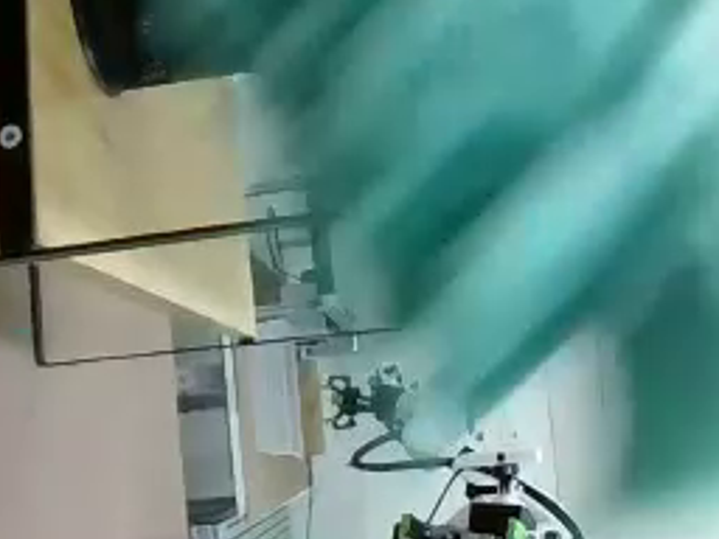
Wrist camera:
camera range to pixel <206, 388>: 2.14 m.
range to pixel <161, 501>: 0.99 m.
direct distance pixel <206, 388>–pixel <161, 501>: 1.16 m.
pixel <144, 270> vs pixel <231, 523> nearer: Pixel <144, 270>.
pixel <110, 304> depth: 0.89 m.
